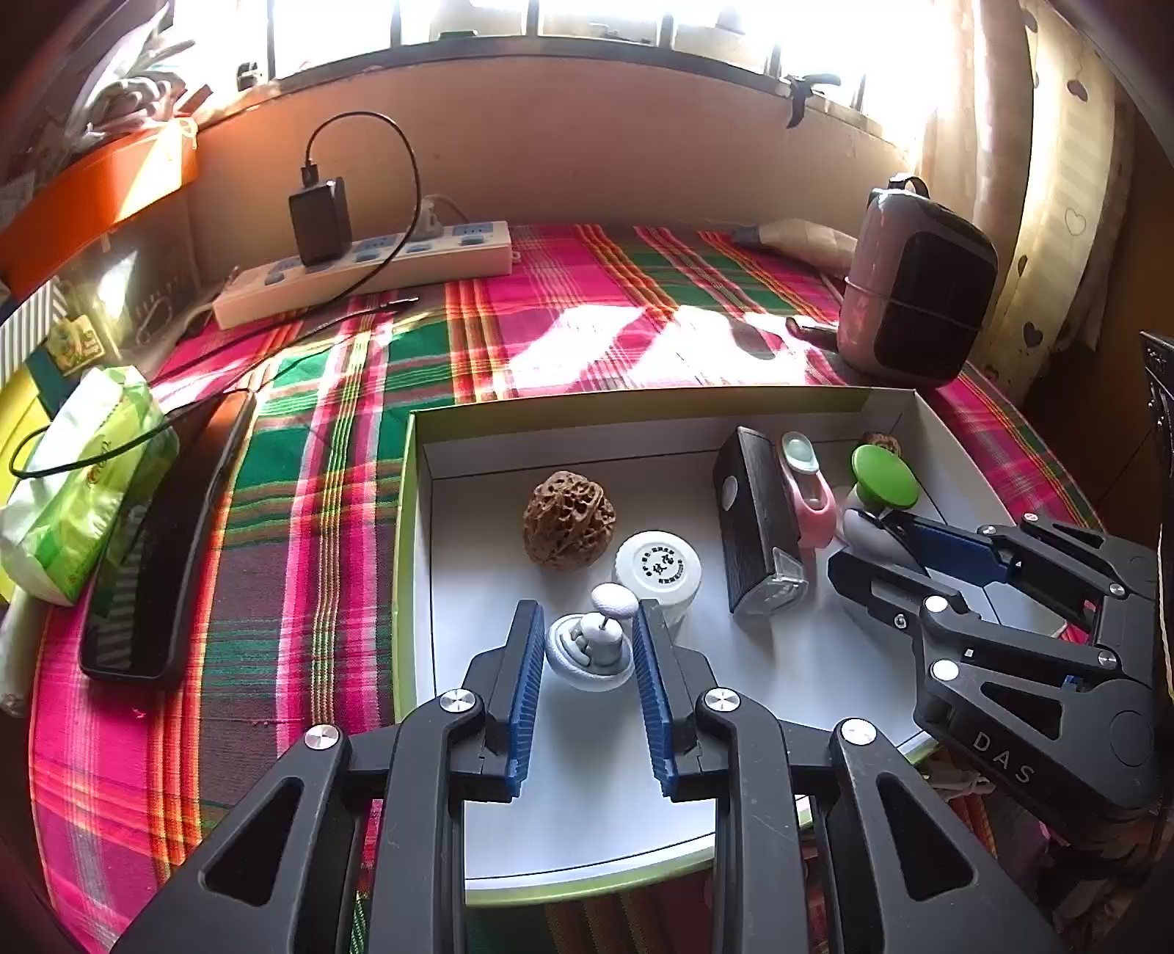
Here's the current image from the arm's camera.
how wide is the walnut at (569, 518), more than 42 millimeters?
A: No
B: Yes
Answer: A
